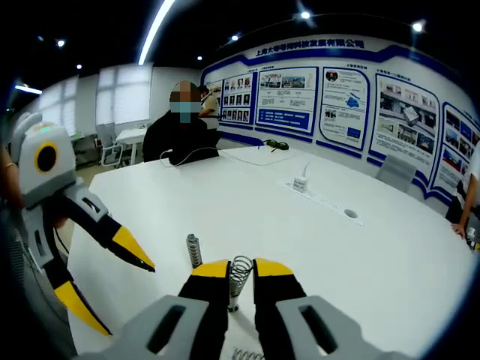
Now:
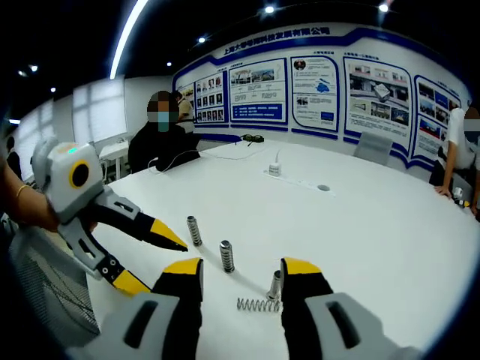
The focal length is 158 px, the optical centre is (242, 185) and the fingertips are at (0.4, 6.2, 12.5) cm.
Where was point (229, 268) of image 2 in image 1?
[233, 306]
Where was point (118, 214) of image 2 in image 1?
[83, 211]
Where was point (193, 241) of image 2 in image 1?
[192, 263]
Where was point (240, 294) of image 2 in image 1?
[238, 343]
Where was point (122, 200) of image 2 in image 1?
[91, 197]
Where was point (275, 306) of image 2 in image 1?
out of view
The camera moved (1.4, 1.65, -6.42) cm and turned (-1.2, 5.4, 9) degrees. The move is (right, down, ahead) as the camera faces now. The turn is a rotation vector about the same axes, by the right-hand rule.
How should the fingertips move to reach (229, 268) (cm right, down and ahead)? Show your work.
In image 1: (233, 306)
Lens distortion: too large to triangulate
Depth by eye ≈ 20.3 cm
Right of the camera ≈ -1.8 cm
Down from the camera ≈ 11.9 cm
From the fingertips = (right, down, depth) − fingertips = (-1.8, 11.9, 20.3) − (0.4, 6.2, 12.5) = (-2.2, 5.7, 7.8) cm
Is that point where the fingertips would close? no
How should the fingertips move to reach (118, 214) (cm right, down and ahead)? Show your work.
In image 1: (83, 211)
Lens distortion: too large to triangulate
Depth by eye ≈ 13.4 cm
Right of the camera ≈ -13.9 cm
Down from the camera ≈ 3.2 cm
From the fingertips = (right, down, depth) − fingertips = (-13.9, 3.2, 13.4) − (0.4, 6.2, 12.5) = (-14.3, -3.0, 0.9) cm
Is that point where the fingertips would close? no
